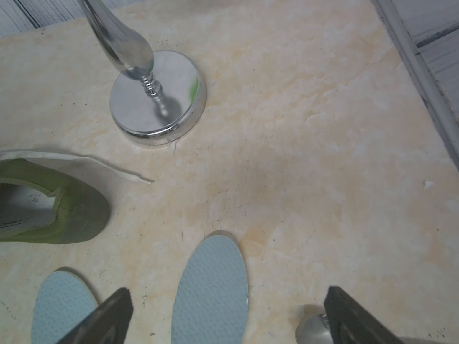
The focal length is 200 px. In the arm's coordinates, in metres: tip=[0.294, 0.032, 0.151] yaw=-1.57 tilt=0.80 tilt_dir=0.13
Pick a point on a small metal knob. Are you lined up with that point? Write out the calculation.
Small metal knob: pixel (312, 327)
Going straight down, the gripper lands at: (246, 266)
Gap right in the image ≈ 0.063 m
Gap up in the image ≈ -0.049 m
Image right, in the arm's axes = (cos(yaw), sin(yaw)) = (cos(-1.57), sin(-1.57)) = (0.001, -1.000)
Image up, in the arm's axes = (-sin(yaw), cos(yaw)) = (1.000, 0.001)
Move = gap right × image right + gap up × image up = 0.063 × (0.001, -1.000) + (-0.049) × (1.000, 0.001) = (-0.049, -0.063) m
Goal = tip + move = (0.294, 0.032) + (-0.049, -0.063) = (0.245, -0.031) m
Distance to move = √((-0.049)² + (-0.063)²) = 0.080 m
Lined up (within 0.02 m)? 0.080 ≥ 0.02, so no
